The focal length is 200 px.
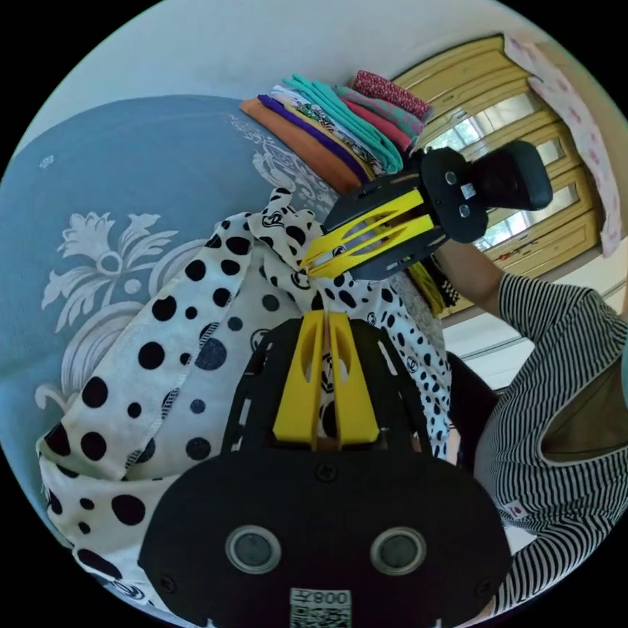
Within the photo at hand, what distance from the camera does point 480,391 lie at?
0.538 metres

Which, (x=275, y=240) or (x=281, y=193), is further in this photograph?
(x=281, y=193)

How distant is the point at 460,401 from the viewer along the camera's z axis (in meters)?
0.555

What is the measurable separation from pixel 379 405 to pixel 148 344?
0.166 m

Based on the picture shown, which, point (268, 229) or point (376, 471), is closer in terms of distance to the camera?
point (376, 471)

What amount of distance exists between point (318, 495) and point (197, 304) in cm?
17.7

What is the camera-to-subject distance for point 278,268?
0.238 m

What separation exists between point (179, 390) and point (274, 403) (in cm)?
11.6

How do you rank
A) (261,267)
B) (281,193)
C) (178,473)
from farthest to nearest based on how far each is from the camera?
(281,193) > (261,267) > (178,473)

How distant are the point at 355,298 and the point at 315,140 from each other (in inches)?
16.68

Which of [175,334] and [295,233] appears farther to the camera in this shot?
[295,233]

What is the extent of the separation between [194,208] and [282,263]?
0.433ft

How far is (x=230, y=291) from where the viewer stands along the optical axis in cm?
19.8

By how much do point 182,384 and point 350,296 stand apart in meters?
0.263

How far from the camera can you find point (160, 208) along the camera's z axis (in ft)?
0.553

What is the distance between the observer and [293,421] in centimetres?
6.5

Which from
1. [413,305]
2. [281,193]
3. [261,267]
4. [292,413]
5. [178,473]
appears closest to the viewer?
[292,413]

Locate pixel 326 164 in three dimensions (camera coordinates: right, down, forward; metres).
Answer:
(0.028, -0.387, 0.437)

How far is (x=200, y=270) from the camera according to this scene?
175mm

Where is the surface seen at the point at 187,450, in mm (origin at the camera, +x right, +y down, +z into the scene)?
(-102, 105, 117)

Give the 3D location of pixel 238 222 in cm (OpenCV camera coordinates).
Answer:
(-9.2, -11.0, 21.9)

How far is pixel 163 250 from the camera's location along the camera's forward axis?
162 millimetres

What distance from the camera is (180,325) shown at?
0.152 metres
